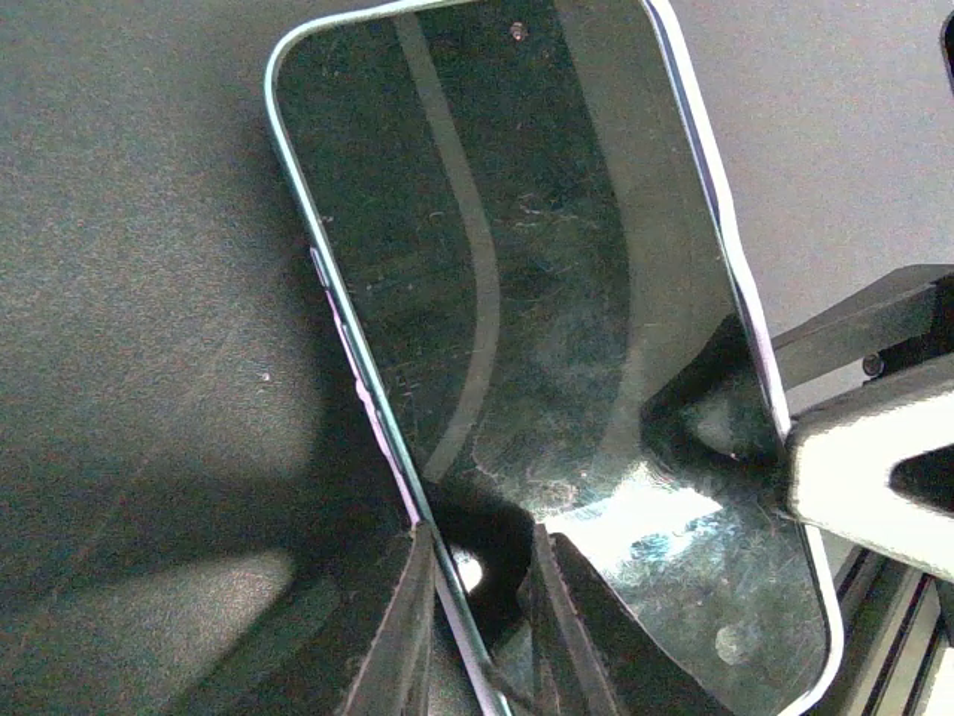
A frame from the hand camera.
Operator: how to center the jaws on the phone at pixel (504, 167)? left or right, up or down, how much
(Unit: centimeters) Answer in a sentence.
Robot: Slide 0.3 centimetres to the right and 5.7 centimetres up.
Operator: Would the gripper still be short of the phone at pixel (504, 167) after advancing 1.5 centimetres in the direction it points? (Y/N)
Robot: Y.
